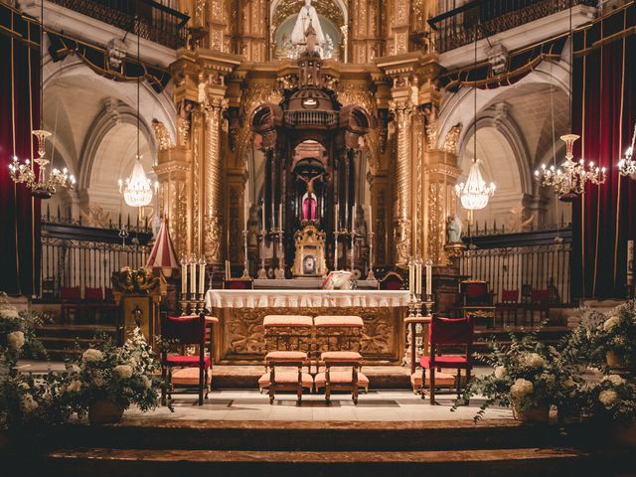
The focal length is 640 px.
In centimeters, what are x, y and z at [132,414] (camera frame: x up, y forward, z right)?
(-153, 558, -160)

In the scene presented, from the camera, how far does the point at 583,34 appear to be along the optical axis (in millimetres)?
10375

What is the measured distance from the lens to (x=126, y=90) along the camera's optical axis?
12.5 m

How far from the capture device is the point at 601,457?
496 centimetres

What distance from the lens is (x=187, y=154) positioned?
12195 millimetres

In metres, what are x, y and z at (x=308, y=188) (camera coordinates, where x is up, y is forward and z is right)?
(0.89, 11.39, -0.17)

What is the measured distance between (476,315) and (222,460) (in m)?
7.31

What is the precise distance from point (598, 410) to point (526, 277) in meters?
10.2

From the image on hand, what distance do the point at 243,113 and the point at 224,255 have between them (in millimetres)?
2847

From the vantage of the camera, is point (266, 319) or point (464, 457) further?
point (266, 319)

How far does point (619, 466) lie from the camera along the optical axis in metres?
5.00

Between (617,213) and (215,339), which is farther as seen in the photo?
(617,213)

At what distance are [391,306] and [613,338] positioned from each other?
257cm

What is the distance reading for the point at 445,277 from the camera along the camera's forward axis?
11.8 m

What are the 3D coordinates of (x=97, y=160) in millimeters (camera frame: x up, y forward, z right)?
(1977, 16344, -5578)

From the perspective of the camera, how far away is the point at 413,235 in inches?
478

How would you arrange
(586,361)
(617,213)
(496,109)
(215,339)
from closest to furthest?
(586,361) → (215,339) → (617,213) → (496,109)

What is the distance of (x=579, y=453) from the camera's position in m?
4.96

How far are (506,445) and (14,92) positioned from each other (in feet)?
28.0

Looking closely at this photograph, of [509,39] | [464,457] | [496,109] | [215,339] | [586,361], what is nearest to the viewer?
[464,457]

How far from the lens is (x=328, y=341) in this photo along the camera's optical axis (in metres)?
7.38

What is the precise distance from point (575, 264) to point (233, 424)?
282 inches

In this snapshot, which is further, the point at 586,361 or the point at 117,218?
the point at 117,218
